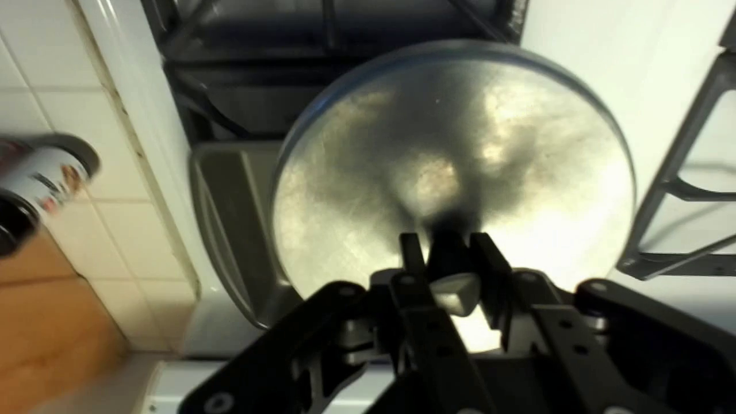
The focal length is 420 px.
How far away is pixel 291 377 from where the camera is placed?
0.295 feet

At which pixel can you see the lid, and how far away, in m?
(356, 190), 0.158 m

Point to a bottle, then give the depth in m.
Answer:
(48,179), 0.324 m

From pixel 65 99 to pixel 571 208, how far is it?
0.377m

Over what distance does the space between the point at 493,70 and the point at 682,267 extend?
0.423 metres

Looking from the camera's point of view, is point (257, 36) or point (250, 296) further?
point (250, 296)

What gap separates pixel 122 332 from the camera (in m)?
0.552

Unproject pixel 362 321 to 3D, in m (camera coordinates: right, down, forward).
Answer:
(-0.002, 0.031, 0.117)

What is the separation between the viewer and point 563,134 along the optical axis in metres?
0.145

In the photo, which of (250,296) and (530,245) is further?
(250,296)

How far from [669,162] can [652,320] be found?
1.051ft

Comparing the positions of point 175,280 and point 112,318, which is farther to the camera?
point 112,318

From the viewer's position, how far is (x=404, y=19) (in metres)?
0.302

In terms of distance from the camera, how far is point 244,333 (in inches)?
19.64

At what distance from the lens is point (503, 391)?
86 mm

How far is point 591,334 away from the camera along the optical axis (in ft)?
0.310

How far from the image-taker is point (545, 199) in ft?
0.516

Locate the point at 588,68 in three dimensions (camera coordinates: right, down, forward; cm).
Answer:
(16.4, -10.7, 31.8)

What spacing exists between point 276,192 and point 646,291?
1.494ft
